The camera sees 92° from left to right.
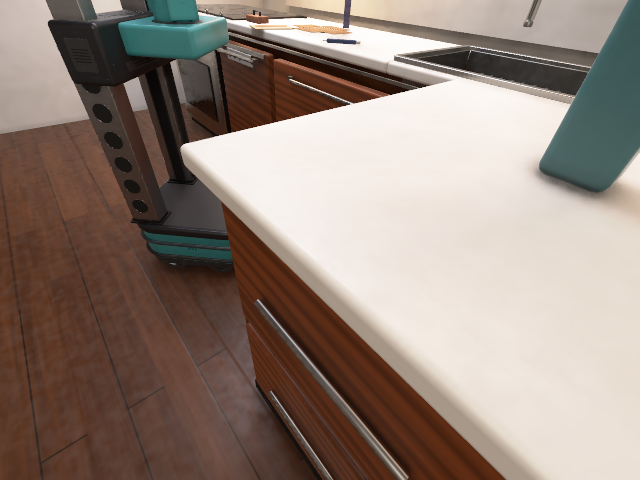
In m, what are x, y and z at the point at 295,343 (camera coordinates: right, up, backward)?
(-0.041, -0.172, -0.510)

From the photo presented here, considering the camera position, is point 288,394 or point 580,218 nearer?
point 580,218

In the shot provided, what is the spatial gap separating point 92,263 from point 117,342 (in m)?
0.540

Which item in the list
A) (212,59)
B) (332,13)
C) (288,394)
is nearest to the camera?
(288,394)

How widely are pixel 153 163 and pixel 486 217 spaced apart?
2.494 metres

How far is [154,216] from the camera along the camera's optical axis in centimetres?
133.6

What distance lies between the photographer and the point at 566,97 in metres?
0.822

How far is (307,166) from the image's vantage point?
0.493 metres

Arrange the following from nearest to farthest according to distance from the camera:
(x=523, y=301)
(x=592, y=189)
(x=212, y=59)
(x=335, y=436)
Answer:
(x=523, y=301), (x=592, y=189), (x=335, y=436), (x=212, y=59)

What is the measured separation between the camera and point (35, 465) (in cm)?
91.0

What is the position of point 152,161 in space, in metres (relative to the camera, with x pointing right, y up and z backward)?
(-1.283, 0.601, -2.358)

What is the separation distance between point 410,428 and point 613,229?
1.186 ft

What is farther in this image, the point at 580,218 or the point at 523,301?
the point at 580,218

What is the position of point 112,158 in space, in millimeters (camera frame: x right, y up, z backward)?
(-787, 309, -1168)

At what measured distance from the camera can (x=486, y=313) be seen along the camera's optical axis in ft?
0.943

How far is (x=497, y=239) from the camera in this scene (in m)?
0.372

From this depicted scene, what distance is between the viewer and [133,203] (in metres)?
1.299

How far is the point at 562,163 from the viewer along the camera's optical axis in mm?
469

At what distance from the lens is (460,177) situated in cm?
48.7

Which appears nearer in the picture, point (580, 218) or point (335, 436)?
point (580, 218)

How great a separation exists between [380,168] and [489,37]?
2047mm

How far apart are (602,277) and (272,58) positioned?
5.868ft

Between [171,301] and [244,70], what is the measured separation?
4.651 feet
